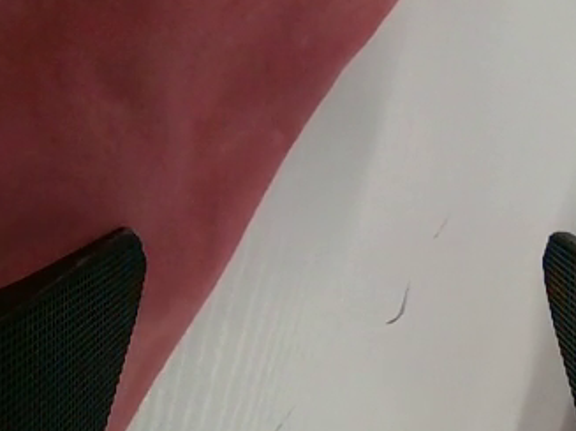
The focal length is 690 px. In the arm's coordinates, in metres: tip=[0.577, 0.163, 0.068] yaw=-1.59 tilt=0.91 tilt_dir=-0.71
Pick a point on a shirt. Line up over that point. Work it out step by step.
Shirt: pixel (50, 4)
Spot straight below the gripper: (244, 203)
Gap right in the picture: about -0.047 m
Gap up in the picture: about 0.050 m
Picture right, in the arm's axes = (cos(yaw), sin(yaw)) = (cos(-1.59), sin(-1.59)) = (-0.019, -1.000)
Picture up, in the arm's axes = (-sin(yaw), cos(yaw)) = (1.000, -0.019)
Move = gap right * picture right + gap up * picture up = -0.047 * (-0.019, -1.000) + 0.050 * (1.000, -0.019) = (0.051, 0.046) m
New position = tip + move = (0.577, 0.163) + (0.051, 0.046) = (0.628, 0.209) m
Distance to move = sqrt(0.051^2 + 0.046^2) = 0.069 m
Lined up before moving (within 0.02 m)? 0.069 >= 0.02, so no
